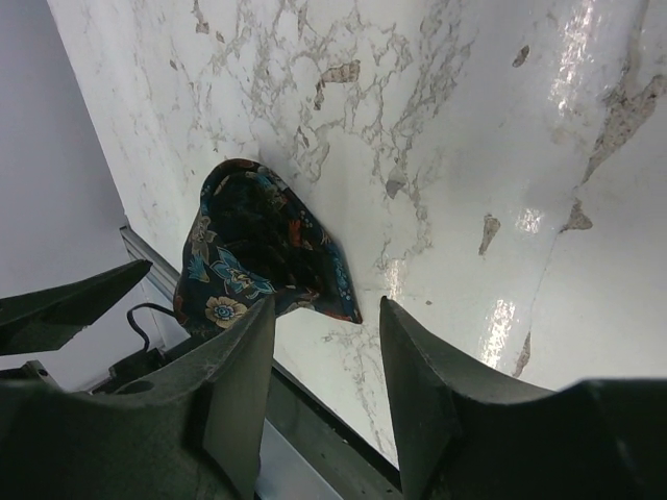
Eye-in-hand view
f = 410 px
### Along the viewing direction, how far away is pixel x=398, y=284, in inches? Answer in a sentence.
The z-distance from the camera to pixel x=398, y=284 is 9.1 inches.

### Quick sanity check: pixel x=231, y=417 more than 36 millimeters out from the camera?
yes

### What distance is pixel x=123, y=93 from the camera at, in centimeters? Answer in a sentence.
From the viewpoint of this photo, pixel x=123, y=93 is 41.5 centimeters away.

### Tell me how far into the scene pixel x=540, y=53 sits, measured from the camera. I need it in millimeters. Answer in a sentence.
In camera coordinates, pixel x=540, y=53 has a depth of 131 millimeters.

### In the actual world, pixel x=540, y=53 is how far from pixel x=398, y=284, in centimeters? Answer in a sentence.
Going straight from pixel x=540, y=53 to pixel x=398, y=284 covers 13.4 centimeters.

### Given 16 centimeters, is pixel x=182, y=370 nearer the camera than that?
yes

